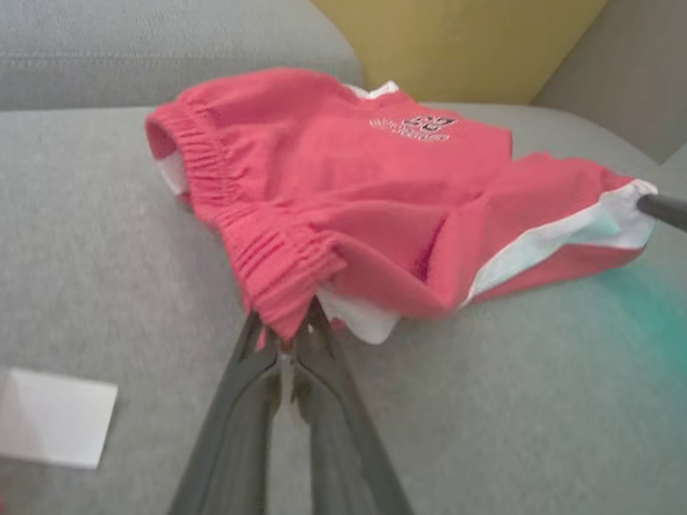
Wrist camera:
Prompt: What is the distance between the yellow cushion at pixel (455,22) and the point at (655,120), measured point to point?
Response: 35.5 centimeters or so.

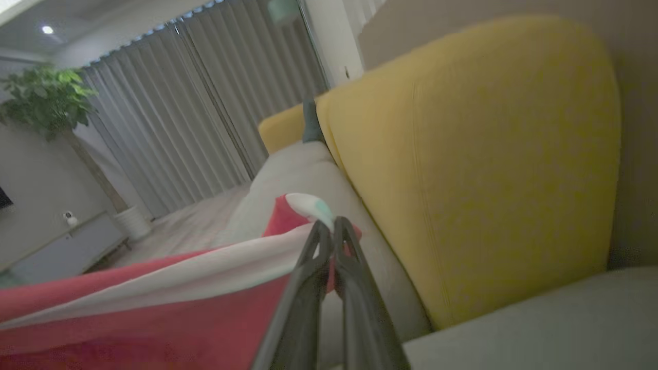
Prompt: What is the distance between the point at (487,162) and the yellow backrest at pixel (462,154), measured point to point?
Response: 3.2 centimeters or so.

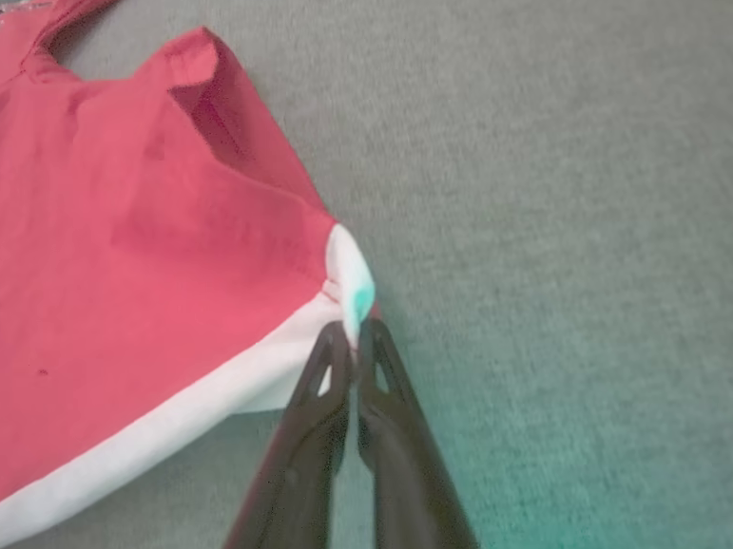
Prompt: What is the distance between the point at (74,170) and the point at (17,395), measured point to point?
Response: 7.8 centimeters or so.

